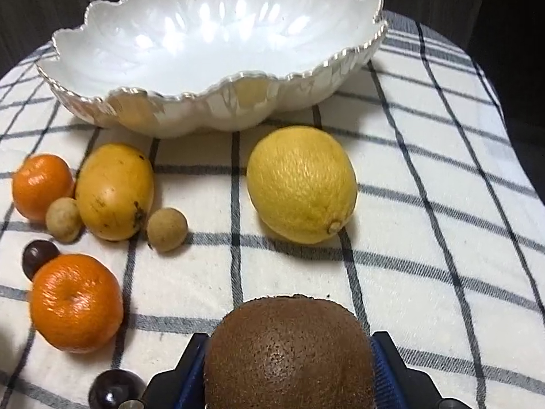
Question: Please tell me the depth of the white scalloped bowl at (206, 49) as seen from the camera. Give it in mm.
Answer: 298 mm.

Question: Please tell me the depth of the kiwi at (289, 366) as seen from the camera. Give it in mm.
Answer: 87 mm.

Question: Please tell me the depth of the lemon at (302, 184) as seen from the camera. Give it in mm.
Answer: 155 mm.

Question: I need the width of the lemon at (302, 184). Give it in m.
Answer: 0.05 m.

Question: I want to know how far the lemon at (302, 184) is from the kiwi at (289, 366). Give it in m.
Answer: 0.09 m.

